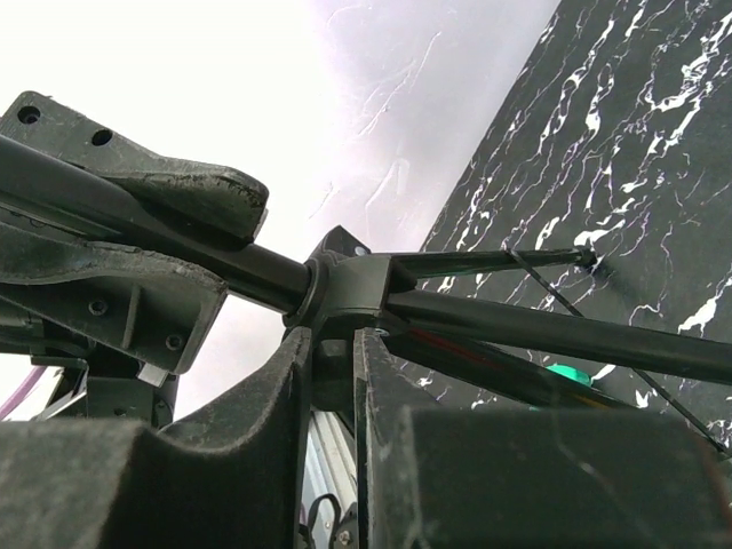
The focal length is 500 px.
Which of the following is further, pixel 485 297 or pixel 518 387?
pixel 485 297

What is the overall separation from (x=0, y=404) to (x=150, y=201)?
0.631 m

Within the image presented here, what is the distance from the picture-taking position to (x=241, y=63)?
1.866 feet

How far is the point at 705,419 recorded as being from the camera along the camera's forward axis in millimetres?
309

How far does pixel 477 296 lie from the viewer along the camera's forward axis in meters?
0.545

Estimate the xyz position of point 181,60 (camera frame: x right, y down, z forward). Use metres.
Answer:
(-0.206, -0.239, 0.548)

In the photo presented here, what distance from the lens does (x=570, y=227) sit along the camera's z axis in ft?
1.528

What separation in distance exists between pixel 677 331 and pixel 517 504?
0.376m

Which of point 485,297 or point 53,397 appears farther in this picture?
point 485,297

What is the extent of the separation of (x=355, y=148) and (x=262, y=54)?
15.6 centimetres

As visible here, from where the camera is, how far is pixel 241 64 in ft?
1.866

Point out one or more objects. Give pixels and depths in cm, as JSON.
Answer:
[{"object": "moulded hub", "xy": [348, 292], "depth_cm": 15.7}]

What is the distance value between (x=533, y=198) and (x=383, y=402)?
0.484 metres

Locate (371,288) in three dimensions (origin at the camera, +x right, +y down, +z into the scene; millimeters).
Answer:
(1, 4, 152)

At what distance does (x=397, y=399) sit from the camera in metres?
0.089

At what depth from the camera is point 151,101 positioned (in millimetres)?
553

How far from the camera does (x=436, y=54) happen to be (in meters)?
0.633
